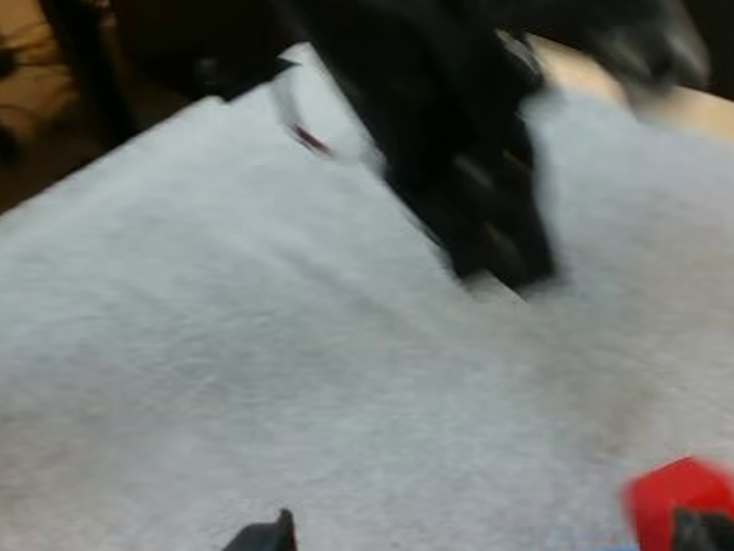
the surface at x=49, y=313 distance from viewpoint: 68.2 centimeters
the surface at x=350, y=79 depth (from camera): 34.6 centimeters
estimated depth of the surface at x=44, y=72: 277.9 centimeters
